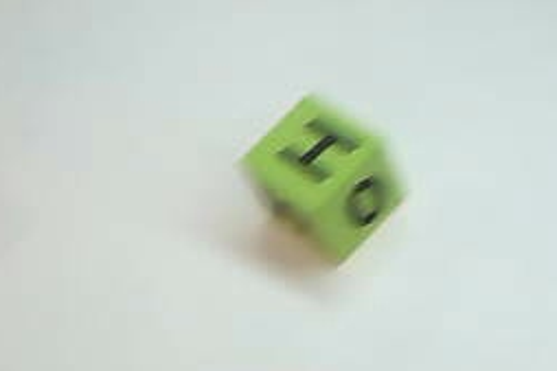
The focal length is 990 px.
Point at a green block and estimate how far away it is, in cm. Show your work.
Location: (321, 170)
Opposite edges: (277, 124), (378, 224)
Apparent size = sqrt((378 - 277)**2 + (224 - 124)**2) = 142 px
True size ~ 6.8 cm
Depth = focal length * true size / apparent size = 990 * 6.8 / 142 = 47.4 cm
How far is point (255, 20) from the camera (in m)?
0.590
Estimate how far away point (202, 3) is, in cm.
61.3
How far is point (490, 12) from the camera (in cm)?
53.1
